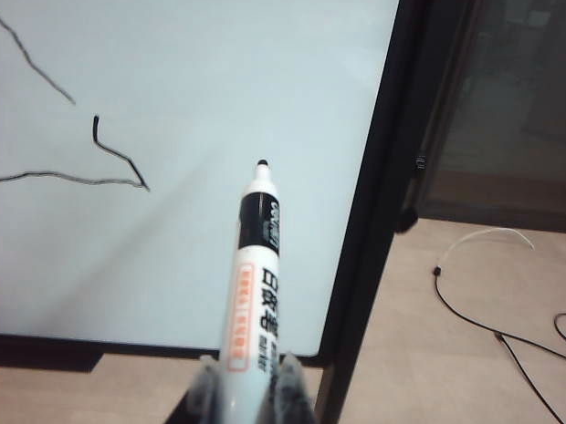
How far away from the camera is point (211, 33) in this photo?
27.9 centimetres

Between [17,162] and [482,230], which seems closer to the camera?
[17,162]

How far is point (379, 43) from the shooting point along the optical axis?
277 millimetres

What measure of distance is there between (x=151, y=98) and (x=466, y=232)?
2119mm

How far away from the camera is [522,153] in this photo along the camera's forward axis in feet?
6.78

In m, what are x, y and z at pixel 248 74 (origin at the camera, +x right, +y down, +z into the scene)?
(-0.024, -0.097, 0.292)

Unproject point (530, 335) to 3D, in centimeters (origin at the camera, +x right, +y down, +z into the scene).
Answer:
(90.2, 44.9, 151.1)

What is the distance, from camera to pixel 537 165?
209.5 cm

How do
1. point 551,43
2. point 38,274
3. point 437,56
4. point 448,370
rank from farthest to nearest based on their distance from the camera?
point 551,43, point 448,370, point 38,274, point 437,56

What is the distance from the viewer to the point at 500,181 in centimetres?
213.3

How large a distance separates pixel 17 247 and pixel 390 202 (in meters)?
0.33

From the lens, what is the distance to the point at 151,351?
17.53 inches

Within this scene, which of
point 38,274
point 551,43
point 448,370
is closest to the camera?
point 38,274

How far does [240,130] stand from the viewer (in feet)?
1.03

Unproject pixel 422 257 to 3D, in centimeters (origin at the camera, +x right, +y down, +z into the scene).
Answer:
(62.8, 20.6, 187.2)

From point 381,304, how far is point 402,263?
1.056 feet

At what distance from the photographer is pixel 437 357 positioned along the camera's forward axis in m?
1.36

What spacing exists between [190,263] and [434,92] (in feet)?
0.81

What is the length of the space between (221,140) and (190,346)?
0.24 metres

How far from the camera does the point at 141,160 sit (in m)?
0.33

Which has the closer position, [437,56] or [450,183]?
[437,56]

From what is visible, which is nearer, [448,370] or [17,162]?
[17,162]

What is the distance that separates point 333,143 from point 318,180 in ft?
0.11
